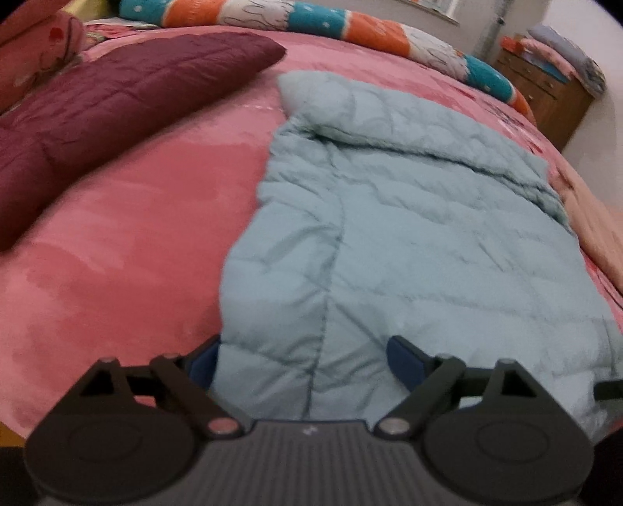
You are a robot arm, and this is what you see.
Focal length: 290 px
Along the camera's viewing axis, the pink bedspread seen at (129,241) is 16.6 cm out.
The distance from the dark maroon quilted garment seen at (109,101) to the pink bedspread seen at (129,241) is 14.7 cm.
In this photo, of the long bolster seen at (350,27) and the dark maroon quilted garment seen at (109,101), the more distant one is the long bolster.
From the lens, the spot at (379,269) is about 16.5 cm away.
